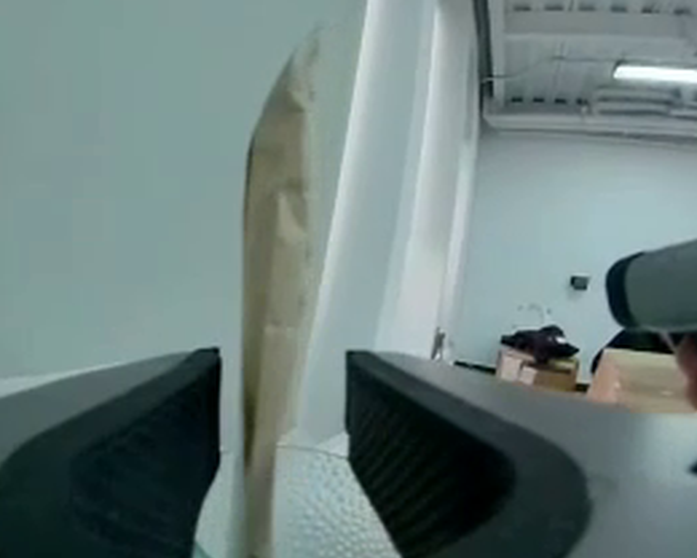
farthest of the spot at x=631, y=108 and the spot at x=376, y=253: The spot at x=631, y=108
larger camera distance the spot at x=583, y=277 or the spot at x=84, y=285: The spot at x=583, y=277
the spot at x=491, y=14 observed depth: 230 centimeters
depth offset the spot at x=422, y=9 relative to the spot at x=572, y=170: -283 centimeters
